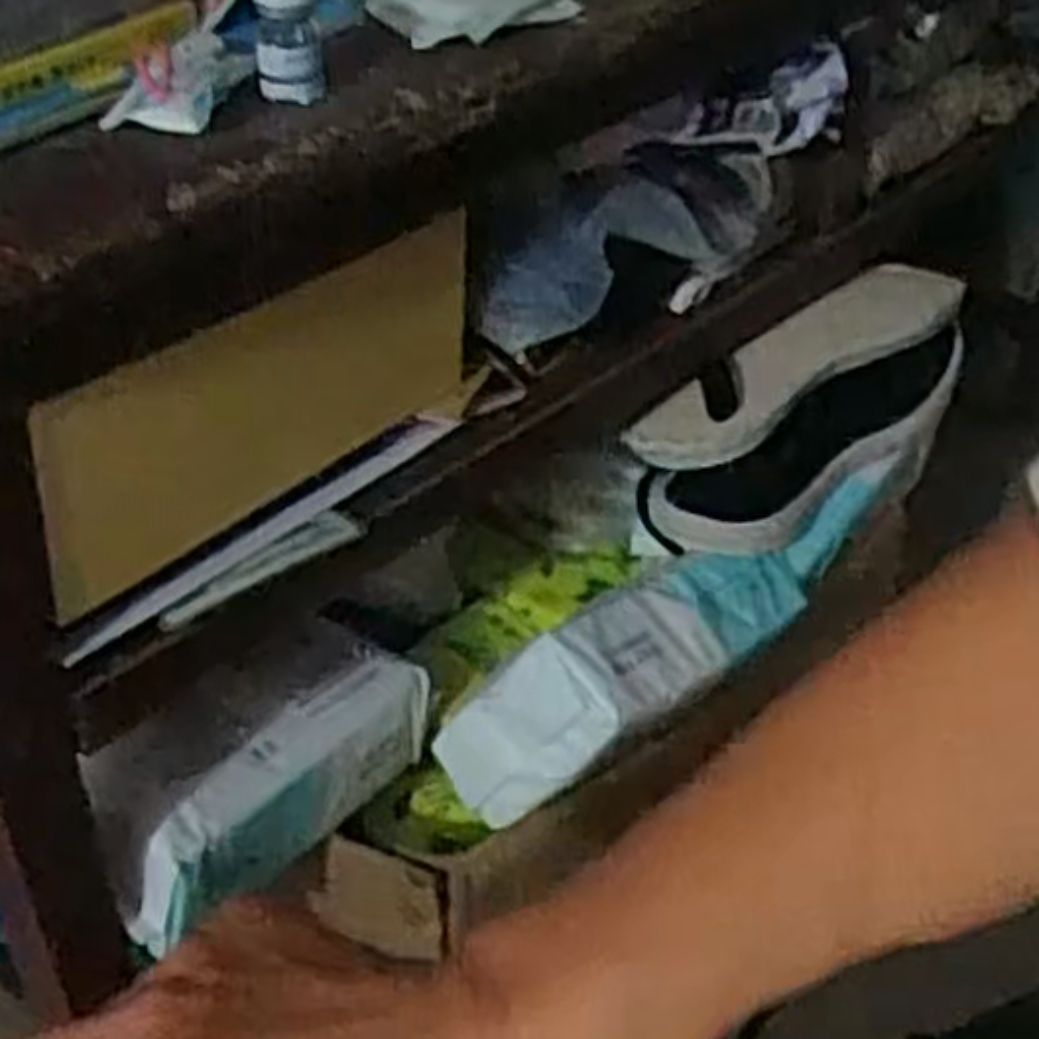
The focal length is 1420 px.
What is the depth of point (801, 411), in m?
0.730
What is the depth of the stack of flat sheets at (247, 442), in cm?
52.5
